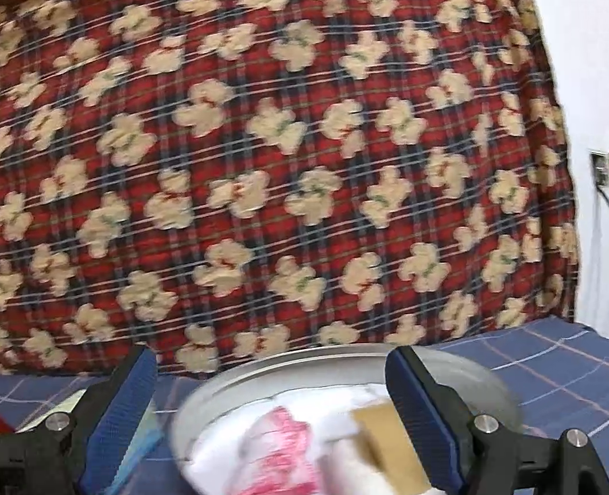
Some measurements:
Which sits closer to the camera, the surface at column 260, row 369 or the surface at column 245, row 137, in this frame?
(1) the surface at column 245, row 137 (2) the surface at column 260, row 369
2
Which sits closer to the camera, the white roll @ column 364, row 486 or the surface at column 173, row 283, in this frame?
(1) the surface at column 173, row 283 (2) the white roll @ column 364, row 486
2
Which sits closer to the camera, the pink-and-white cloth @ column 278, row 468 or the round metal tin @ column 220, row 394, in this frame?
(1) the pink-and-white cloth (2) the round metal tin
1
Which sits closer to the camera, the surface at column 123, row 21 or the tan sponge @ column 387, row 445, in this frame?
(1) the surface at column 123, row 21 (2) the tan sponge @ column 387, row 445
2
